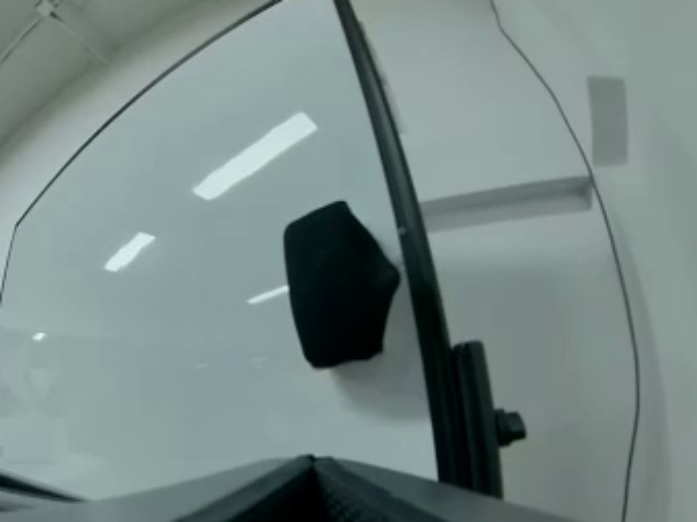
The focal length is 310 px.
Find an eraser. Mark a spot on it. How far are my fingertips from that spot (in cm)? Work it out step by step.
Where the fingertips would meet: pixel (298, 449), depth ≈ 10.7 cm
Eraser: pixel (338, 284), depth ≈ 19.1 cm
Ahead = object depth - fingertip depth = 19.1 - 10.7 = 8.4 cm
Right of the fingertips ≈ 2.0 cm
Down from the fingertips ≈ -6.5 cm
Distance = √(ahead² + right² + down²) = √(8.4² + 2.0² + (-6.5)²) = 10.8 cm
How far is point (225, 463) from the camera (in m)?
0.247
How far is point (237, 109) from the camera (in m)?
0.344
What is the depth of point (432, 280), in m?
0.206
